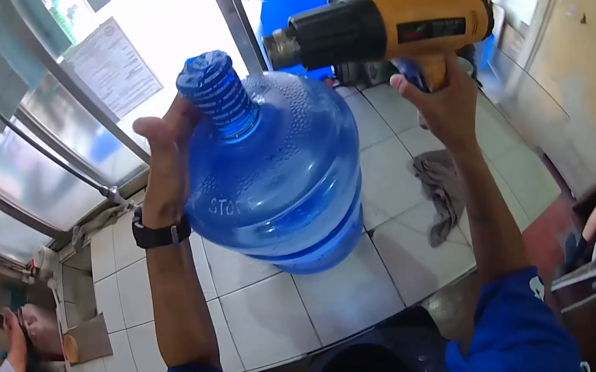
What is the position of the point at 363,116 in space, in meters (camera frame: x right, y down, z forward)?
(0.190, -0.202, 0.722)

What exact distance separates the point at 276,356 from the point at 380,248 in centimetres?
35.2

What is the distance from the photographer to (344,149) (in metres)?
0.282

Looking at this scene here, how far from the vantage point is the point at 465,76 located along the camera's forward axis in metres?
0.238

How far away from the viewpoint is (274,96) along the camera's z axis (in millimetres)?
291

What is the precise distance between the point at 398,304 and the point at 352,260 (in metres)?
0.147

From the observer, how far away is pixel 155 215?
0.227 m

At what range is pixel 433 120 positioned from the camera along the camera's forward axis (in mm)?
259

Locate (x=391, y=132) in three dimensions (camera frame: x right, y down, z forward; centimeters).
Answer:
(25.9, -15.1, 68.3)

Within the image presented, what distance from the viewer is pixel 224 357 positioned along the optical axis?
1.705 ft

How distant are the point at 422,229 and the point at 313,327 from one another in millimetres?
332

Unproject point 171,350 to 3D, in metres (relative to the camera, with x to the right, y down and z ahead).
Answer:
(-0.166, 0.208, 0.254)

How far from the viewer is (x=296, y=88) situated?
299mm

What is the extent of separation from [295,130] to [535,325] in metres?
0.343

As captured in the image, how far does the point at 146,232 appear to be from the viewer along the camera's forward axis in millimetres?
235

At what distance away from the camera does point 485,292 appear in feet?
0.930
